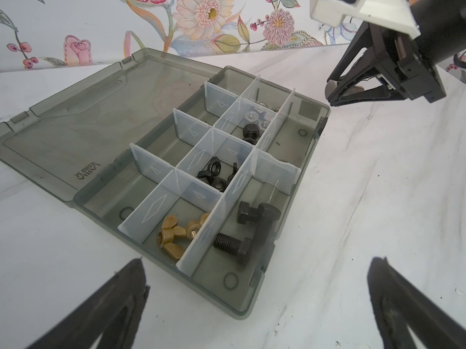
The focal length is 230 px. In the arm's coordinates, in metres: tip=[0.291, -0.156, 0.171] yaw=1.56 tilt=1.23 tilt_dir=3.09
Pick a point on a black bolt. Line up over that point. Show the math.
Black bolt: pixel (237, 247)
Going straight down, the gripper lands at: (238, 320)
Error right in the image: about -0.003 m
Error up in the image: about 0.062 m
Image right, in the arm's axes = (cos(yaw), sin(yaw)) = (cos(1.56), sin(1.56)) = (0.011, 1.000)
Image up, in the arm's axes = (-sin(yaw), cos(yaw)) = (-1.000, 0.011)
Move = error right * image right + error up * image up = -0.003 * (0.011, 1.000) + 0.062 * (-1.000, 0.011) = (-0.062, -0.002) m
Target = tip + move = (0.291, -0.156) + (-0.062, -0.002) = (0.229, -0.158) m
Distance to move = sqrt((-0.062)^2 + (-0.002)^2) = 0.062 m
Lined up before moving (within 0.02 m)? 0.062 >= 0.02, so no
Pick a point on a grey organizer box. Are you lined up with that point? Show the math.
Grey organizer box: pixel (116, 143)
Going straight down, the gripper lands at: (238, 320)
Error right in the image: about -0.183 m
Error up in the image: about 0.196 m
Image right, in the arm's axes = (cos(yaw), sin(yaw)) = (cos(1.56), sin(1.56)) = (0.011, 1.000)
Image up, in the arm's axes = (-sin(yaw), cos(yaw)) = (-1.000, 0.011)
Move = error right * image right + error up * image up = -0.183 * (0.011, 1.000) + 0.196 * (-1.000, 0.011) = (-0.198, -0.181) m
Target = tip + move = (0.291, -0.156) + (-0.198, -0.181) = (0.093, -0.337) m
Distance to move = sqrt((-0.198)^2 + (-0.181)^2) = 0.268 m
Lined up (within 0.02 m)? 0.268 >= 0.02, so no
